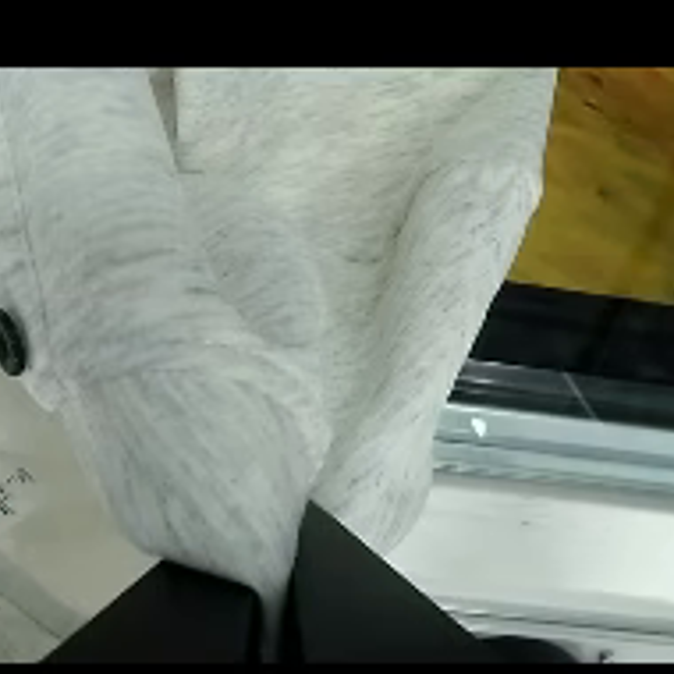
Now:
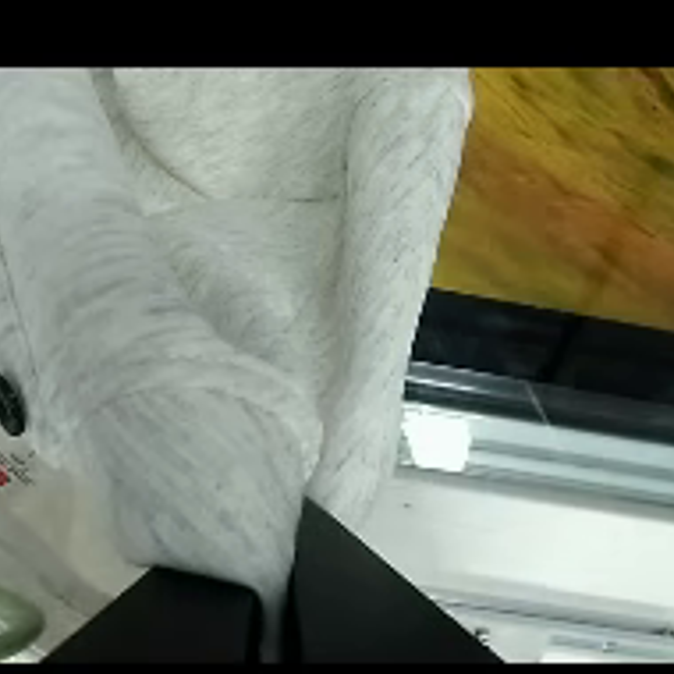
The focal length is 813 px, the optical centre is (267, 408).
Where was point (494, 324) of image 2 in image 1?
[633, 325]
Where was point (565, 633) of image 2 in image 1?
out of view
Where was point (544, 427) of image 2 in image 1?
out of view
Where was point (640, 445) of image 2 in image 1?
out of view
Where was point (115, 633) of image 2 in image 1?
on the gripper
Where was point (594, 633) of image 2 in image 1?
out of view
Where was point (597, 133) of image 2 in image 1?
out of view
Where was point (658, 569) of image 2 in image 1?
out of view
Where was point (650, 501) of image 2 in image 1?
out of view
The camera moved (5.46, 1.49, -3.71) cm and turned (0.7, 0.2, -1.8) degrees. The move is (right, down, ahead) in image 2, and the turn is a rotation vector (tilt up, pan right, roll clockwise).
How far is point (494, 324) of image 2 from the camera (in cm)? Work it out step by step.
In image 1: (633, 325)
Lens distortion: small
With the camera's turn undone = (633, 325) rotated by (-0.7, -0.2, 1.8) degrees = (631, 347)
Disparity in x = 631 - 494 = 137 px
Pixels from centre = 631 - 267 = 364 px
Depth = (focal length * move right - pixels from centre * move ahead) / disparity = (813 * 5.46 - 364 * (-3.71)) / 137 = (4438.98 - (-1350.44)) / 137 = 5789.42 / 137 = 42.3 cm
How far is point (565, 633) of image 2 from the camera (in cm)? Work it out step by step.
In image 1: out of view, so can't triangulate
Estimated depth: about 51.9 cm
